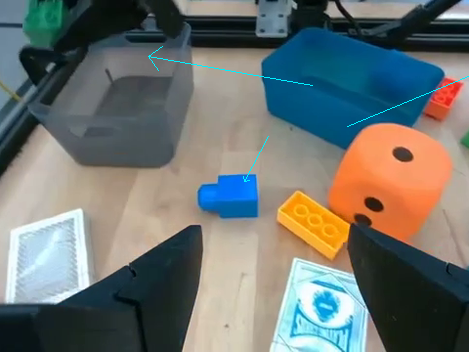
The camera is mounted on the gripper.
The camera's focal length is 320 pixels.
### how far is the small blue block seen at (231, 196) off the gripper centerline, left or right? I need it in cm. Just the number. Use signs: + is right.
-2.3

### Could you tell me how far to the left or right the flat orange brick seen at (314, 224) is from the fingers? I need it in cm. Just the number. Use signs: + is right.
5.5

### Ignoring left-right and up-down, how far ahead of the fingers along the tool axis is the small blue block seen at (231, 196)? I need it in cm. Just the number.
18.2

